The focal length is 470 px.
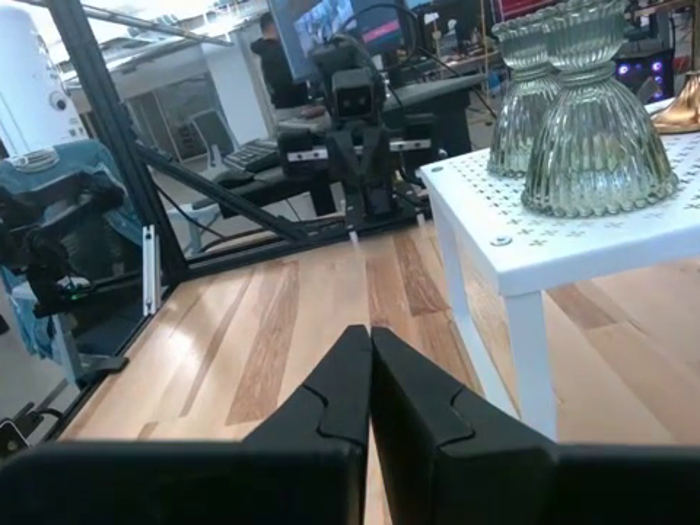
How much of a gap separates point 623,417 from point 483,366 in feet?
0.34

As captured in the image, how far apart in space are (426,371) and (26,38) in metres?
4.69

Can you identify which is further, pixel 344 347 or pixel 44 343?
pixel 44 343

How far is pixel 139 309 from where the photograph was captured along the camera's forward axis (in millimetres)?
817

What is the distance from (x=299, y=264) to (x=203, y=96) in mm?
4216

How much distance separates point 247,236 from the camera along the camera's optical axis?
0.91 m

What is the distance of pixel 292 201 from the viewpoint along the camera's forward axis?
3.923 feet

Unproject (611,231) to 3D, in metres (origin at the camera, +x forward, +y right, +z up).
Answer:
(0.202, 0.108, 0.013)

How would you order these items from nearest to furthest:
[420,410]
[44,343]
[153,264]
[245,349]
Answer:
[420,410]
[245,349]
[153,264]
[44,343]

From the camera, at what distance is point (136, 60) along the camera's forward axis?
165.49 inches

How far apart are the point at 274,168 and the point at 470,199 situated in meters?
0.98

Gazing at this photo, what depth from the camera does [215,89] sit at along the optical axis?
14.475 ft

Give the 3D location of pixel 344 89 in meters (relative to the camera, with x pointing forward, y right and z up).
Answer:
(0.553, -0.007, 0.200)

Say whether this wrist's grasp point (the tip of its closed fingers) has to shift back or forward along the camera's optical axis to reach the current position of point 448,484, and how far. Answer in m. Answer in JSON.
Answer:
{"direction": "back", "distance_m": 0.053}

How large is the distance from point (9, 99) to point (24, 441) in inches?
159.97

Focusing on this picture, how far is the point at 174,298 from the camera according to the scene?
2.410ft

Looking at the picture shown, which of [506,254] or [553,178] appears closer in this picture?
[506,254]

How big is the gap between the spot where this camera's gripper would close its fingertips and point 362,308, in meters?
0.43

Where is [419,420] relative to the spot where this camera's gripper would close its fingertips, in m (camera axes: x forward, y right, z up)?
(-0.044, 0.005, -0.002)

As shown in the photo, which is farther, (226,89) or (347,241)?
(226,89)

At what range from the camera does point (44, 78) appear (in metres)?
3.72

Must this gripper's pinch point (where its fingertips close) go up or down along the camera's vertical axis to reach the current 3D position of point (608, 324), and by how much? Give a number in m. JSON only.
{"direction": "down", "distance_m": 0.032}

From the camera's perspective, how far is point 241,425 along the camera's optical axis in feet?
1.31

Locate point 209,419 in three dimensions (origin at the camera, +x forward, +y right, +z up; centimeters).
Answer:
(41.8, -12.6, -14.0)

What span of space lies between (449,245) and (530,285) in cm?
21.6

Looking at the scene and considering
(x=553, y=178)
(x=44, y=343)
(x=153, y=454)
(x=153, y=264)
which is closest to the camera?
(x=153, y=454)

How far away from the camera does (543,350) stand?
8.42 inches
